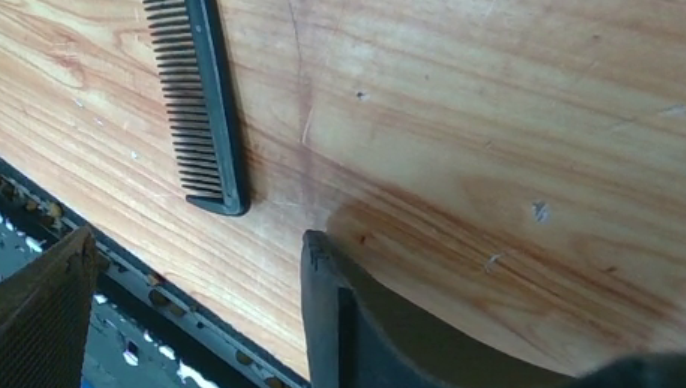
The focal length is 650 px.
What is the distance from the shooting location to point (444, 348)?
0.083m

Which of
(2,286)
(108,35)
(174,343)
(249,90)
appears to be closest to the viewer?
(2,286)

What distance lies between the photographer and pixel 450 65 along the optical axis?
0.117 m

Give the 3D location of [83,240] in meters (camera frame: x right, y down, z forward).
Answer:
(-0.052, 0.009, 0.122)

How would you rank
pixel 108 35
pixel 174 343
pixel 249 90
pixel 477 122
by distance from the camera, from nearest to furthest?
pixel 477 122 → pixel 249 90 → pixel 108 35 → pixel 174 343

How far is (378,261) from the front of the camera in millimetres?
145

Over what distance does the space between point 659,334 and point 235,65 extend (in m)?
0.096

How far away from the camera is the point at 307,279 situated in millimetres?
130

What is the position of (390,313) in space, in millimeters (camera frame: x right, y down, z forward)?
(6, 17, 96)

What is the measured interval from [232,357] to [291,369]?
2.5 centimetres

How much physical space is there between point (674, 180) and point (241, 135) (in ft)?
0.289

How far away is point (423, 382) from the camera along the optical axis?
6.5cm

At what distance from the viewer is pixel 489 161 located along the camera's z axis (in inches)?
4.73

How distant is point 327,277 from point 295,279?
0.173 feet

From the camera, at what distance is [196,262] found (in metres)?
0.185

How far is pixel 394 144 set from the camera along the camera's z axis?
0.427 feet

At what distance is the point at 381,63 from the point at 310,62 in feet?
0.055

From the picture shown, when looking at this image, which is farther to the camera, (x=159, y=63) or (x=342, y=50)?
(x=159, y=63)

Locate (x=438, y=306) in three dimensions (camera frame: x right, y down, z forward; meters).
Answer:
(0.019, 0.023, 0.141)

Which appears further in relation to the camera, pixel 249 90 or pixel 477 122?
pixel 249 90

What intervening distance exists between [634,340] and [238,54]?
0.094 meters

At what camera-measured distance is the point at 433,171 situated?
0.419ft

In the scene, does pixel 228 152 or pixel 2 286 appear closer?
pixel 2 286
